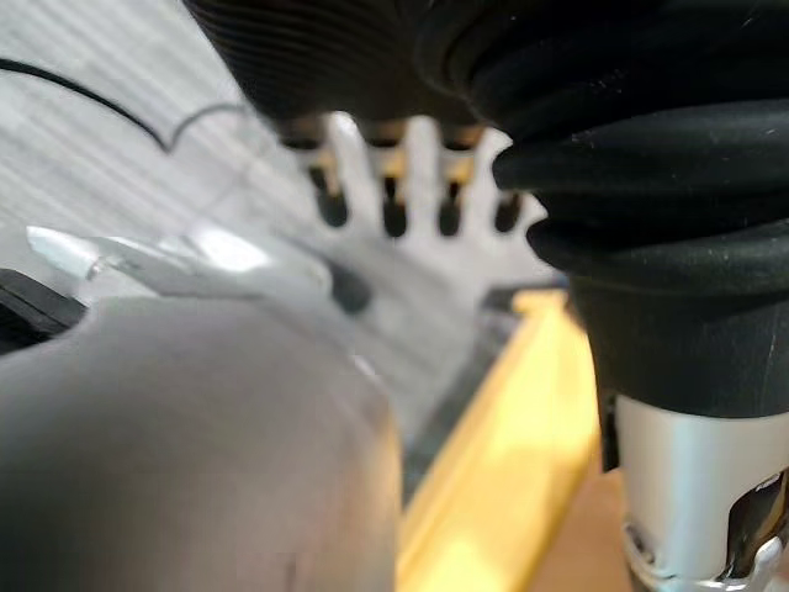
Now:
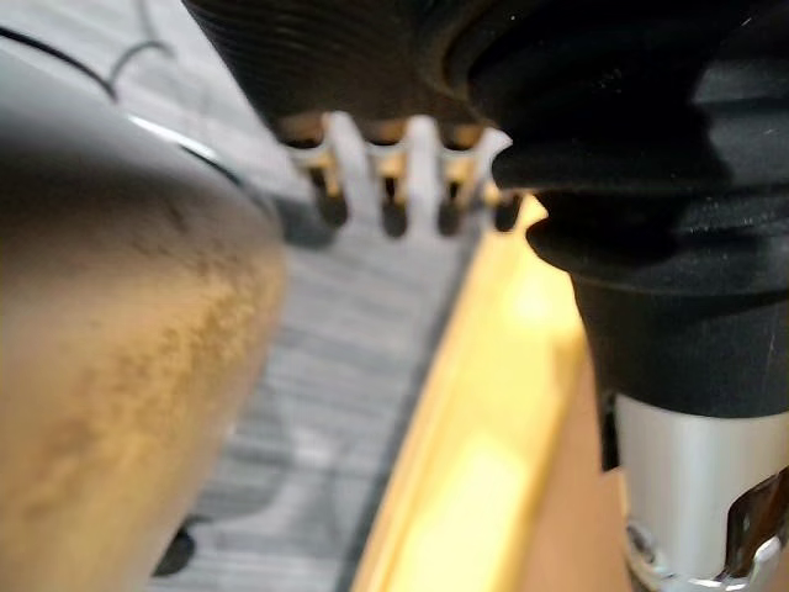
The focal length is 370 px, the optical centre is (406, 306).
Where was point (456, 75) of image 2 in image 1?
on the gripper
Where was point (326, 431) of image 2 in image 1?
hidden
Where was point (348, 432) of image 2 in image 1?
hidden
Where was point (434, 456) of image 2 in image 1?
[416, 555]
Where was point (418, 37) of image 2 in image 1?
on the gripper
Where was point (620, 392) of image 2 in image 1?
on the gripper
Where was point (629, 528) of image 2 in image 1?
on the gripper
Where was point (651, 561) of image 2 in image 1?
on the gripper
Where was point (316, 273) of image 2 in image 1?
[341, 339]
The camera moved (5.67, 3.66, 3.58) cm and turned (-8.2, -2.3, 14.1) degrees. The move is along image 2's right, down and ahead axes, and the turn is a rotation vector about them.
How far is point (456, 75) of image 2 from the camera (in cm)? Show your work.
Same point in image 1: it moves with the camera, so can't triangulate
Depth ≈ 6.5 cm
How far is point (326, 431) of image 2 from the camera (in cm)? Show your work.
Same point in image 1: hidden, so can't triangulate
Depth ≈ 55.0 cm
